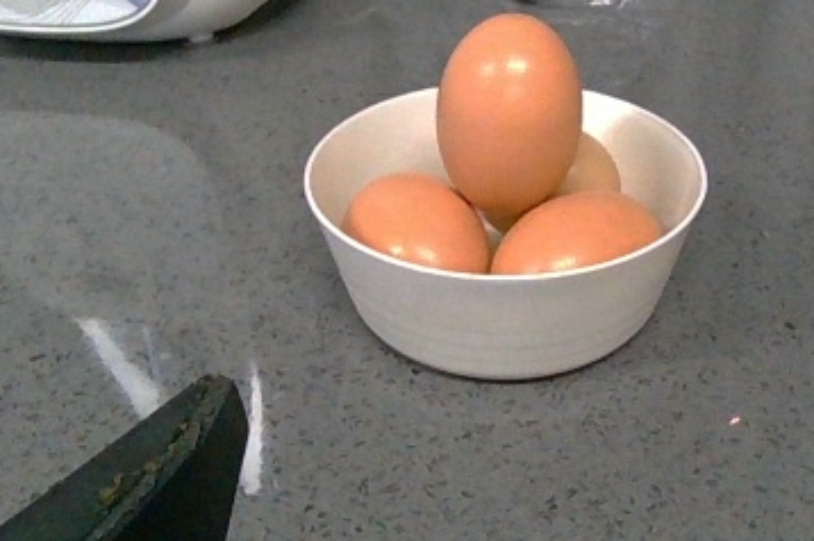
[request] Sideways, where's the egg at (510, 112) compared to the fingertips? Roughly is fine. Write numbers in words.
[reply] left by twelve millimetres
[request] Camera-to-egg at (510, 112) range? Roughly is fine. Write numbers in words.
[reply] two hundred fifty-three millimetres
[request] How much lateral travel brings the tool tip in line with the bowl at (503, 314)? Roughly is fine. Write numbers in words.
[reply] left by thirteen millimetres
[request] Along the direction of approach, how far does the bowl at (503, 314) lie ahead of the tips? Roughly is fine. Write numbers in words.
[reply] one hundred twelve millimetres
